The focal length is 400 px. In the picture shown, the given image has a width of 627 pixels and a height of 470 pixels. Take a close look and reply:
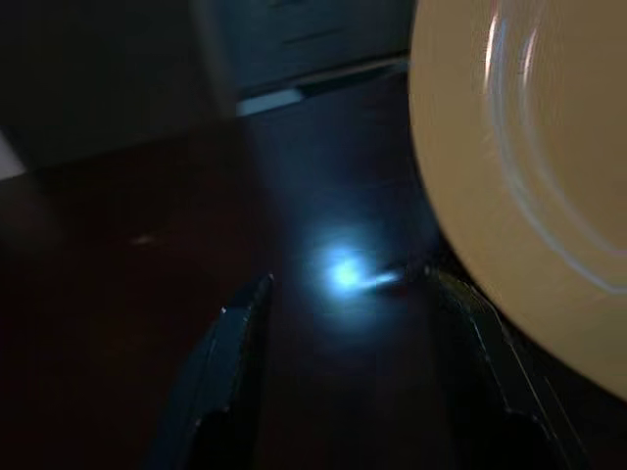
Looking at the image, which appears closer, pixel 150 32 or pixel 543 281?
pixel 543 281

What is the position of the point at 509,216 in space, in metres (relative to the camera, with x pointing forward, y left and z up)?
(0.151, -0.073, 0.006)

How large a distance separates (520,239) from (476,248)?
1.6 centimetres

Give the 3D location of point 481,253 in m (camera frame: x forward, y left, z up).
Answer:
(0.148, -0.061, -0.007)

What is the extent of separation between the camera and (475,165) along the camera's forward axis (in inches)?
6.30

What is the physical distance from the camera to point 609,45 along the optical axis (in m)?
0.150

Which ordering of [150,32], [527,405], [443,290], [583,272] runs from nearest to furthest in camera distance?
[527,405] → [443,290] → [583,272] → [150,32]

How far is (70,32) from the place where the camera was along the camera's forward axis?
2.738 ft

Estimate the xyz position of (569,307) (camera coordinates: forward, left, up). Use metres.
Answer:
(0.135, -0.086, -0.025)

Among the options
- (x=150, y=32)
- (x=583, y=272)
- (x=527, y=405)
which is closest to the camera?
(x=527, y=405)

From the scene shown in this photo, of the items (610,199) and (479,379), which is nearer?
(479,379)

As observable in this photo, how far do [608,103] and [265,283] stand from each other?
134mm

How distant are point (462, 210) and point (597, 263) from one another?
48mm

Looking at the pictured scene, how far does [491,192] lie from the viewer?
156 mm

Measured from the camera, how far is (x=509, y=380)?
0.069 meters

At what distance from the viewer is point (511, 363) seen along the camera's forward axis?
0.071 metres

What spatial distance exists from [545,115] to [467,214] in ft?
0.165

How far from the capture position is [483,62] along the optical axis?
167mm

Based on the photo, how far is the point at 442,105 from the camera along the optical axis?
0.161 meters

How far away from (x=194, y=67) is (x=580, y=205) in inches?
36.35

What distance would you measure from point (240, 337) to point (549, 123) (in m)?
0.144

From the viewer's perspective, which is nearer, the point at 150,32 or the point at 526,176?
the point at 526,176

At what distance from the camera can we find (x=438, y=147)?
0.161 metres
